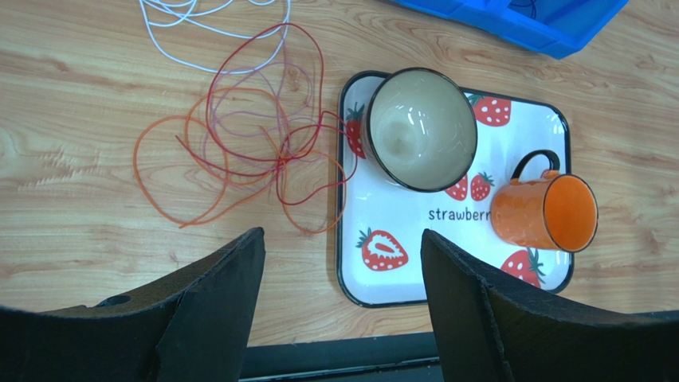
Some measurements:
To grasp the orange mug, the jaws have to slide right.
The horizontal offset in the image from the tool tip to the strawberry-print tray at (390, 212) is 5.3cm to the right.
